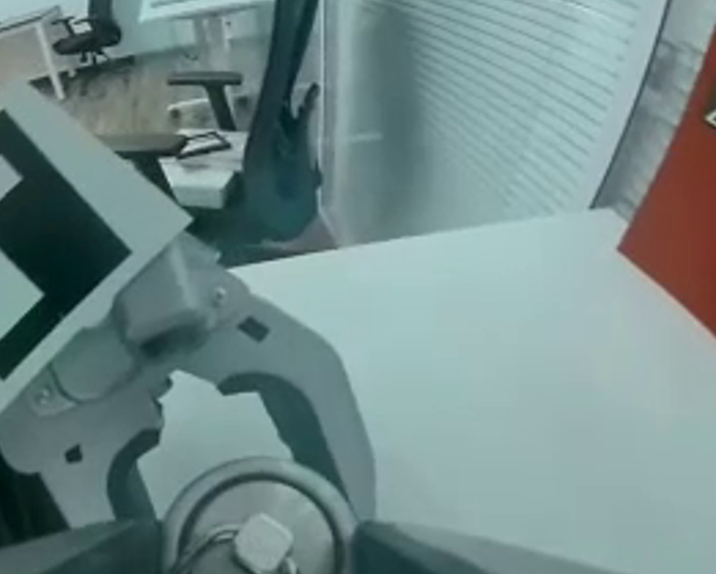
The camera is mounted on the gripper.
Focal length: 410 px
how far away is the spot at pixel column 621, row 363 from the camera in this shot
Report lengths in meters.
about 0.350 m
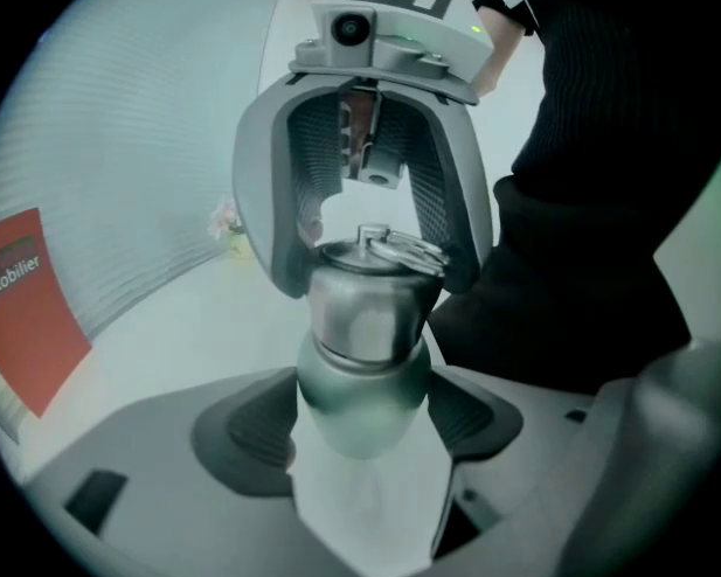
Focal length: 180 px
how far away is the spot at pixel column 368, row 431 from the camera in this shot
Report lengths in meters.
about 0.097 m
